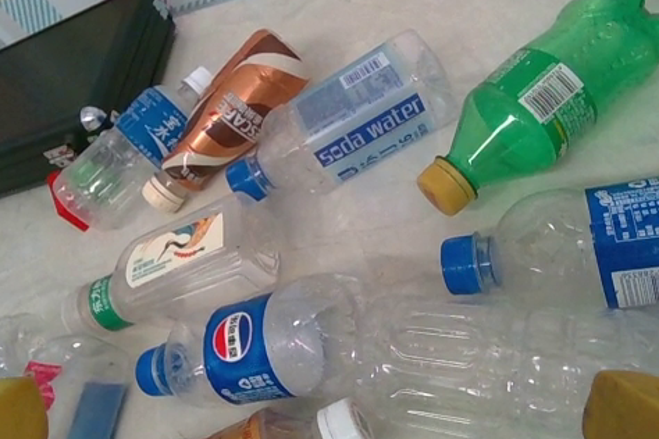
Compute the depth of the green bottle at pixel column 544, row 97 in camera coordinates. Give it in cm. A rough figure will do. 28cm
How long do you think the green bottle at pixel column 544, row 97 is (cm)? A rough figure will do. 15cm
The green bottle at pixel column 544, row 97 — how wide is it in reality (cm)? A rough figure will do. 6cm
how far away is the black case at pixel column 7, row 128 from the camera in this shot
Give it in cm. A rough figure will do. 53cm
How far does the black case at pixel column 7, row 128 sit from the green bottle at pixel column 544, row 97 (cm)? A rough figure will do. 48cm
